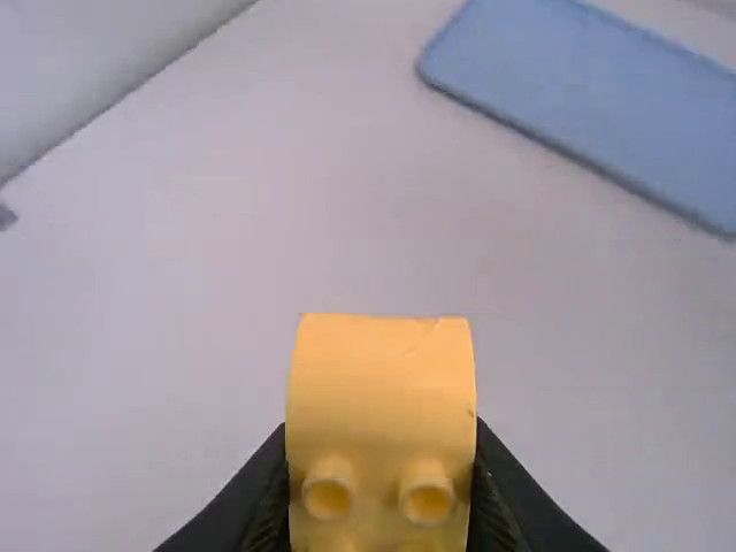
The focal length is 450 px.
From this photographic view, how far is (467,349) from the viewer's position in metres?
0.084

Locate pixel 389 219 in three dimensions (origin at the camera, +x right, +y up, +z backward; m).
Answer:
(0.010, 0.052, -0.379)

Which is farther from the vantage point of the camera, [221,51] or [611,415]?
[221,51]

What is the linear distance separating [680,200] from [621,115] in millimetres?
121

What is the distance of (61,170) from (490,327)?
35.7 centimetres

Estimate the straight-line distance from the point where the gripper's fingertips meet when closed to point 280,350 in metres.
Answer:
0.226

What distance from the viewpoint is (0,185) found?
0.338m

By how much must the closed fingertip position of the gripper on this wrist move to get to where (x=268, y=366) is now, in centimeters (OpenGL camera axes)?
(-7.4, -2.4, -20.8)

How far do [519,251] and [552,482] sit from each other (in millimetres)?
183

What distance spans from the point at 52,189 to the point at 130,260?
9.1 cm

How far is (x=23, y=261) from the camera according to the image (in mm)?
309

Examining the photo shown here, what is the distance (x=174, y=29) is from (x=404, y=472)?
19.73 inches

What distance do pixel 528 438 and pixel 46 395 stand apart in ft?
1.025

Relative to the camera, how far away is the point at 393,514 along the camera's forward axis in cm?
7.7

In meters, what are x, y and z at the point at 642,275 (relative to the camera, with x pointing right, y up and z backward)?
(0.236, 0.004, -0.397)

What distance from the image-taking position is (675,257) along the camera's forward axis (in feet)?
1.363

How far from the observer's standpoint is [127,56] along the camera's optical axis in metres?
0.406

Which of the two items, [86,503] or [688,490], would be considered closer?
[86,503]

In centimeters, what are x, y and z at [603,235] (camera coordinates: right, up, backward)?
(20.8, 4.2, -41.2)

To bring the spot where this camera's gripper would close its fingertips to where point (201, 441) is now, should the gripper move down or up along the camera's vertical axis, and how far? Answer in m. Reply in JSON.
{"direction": "down", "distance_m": 0.064}

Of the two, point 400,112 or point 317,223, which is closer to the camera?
point 317,223

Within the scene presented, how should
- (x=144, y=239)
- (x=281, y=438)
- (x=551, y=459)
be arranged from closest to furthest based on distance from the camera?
(x=281, y=438) → (x=551, y=459) → (x=144, y=239)

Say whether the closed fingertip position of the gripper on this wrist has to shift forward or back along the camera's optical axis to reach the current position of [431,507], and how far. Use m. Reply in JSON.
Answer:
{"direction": "back", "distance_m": 0.019}

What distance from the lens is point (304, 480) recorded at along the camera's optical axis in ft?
0.253

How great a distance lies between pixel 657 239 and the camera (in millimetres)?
422

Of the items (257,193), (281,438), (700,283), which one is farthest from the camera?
(700,283)

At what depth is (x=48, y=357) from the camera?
0.283 metres
